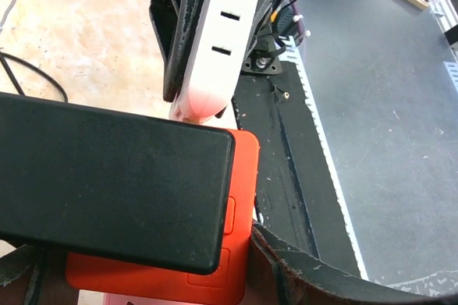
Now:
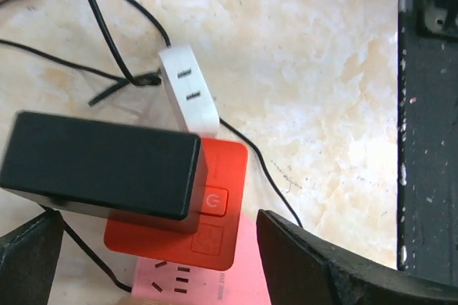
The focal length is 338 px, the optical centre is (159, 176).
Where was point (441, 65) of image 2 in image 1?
[256, 91]
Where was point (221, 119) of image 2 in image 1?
hidden
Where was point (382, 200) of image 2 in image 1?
hidden
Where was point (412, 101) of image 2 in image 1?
[243, 115]
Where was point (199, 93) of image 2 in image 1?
hidden
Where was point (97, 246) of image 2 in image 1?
hidden
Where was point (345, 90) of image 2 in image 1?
hidden
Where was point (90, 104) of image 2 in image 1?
hidden
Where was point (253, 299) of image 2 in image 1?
hidden
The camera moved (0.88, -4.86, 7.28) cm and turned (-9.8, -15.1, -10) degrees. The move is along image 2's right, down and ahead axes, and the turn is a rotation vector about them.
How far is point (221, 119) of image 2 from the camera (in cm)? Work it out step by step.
Match in image 1: hidden, so can't triangulate
Depth by eye: about 25.6 cm
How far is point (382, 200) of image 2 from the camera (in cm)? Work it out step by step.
Match in image 1: hidden, so can't triangulate
Depth by eye: about 26.6 cm
